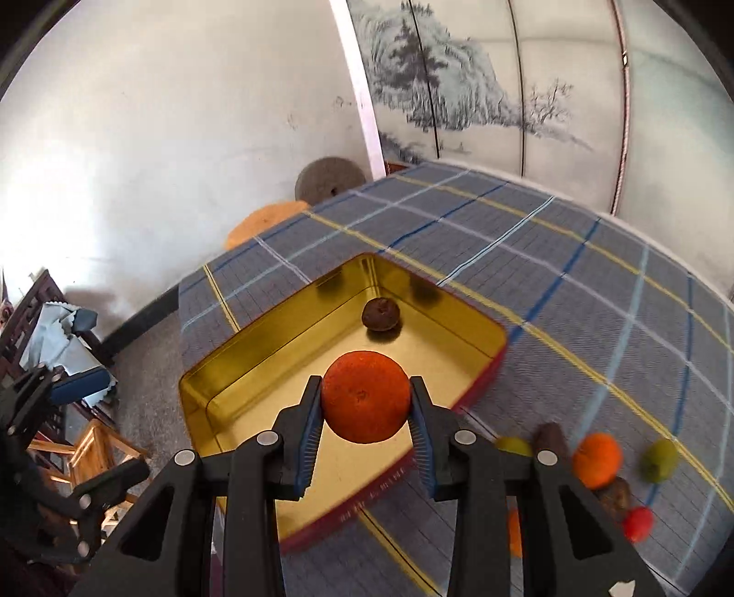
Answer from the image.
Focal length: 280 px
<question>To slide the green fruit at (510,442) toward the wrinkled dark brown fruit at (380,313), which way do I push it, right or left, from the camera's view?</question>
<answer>Left.</answer>
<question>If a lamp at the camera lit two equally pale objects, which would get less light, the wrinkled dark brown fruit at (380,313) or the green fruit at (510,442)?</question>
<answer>The wrinkled dark brown fruit.</answer>
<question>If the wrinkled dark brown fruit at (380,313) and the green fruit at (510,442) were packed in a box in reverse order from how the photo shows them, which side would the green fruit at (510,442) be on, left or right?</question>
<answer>Left.</answer>
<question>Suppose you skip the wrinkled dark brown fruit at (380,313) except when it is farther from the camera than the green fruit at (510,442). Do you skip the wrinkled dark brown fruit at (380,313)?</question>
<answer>No.</answer>
